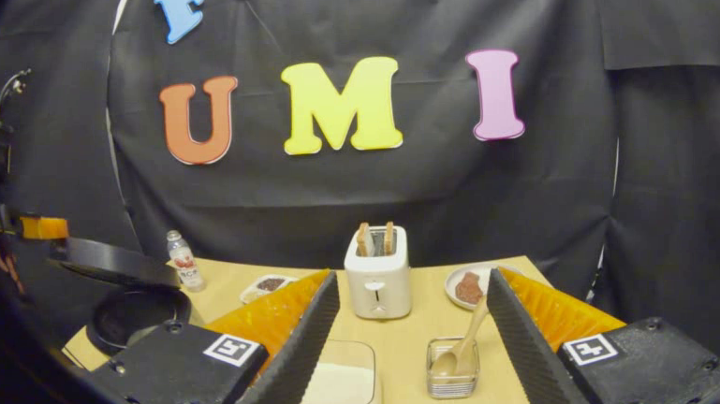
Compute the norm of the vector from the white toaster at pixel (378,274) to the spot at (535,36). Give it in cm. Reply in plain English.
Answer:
Approximately 90.2 centimetres.
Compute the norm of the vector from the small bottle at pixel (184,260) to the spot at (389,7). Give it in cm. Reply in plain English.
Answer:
Approximately 99.9 centimetres.
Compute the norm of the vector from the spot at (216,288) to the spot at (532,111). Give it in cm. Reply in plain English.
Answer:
Approximately 109.4 centimetres.
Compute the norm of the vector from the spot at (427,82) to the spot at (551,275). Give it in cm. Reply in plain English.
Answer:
Approximately 87.7 centimetres.
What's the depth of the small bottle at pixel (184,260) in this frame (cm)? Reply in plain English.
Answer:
The camera is 66.3 centimetres from the small bottle at pixel (184,260).
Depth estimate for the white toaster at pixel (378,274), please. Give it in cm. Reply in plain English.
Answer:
It's roughly 55.2 centimetres from the lens.
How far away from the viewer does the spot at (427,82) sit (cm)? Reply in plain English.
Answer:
Somewhere near 78.7 centimetres.
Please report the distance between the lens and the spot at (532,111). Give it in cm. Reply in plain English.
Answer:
The camera is 76.6 centimetres from the spot at (532,111).
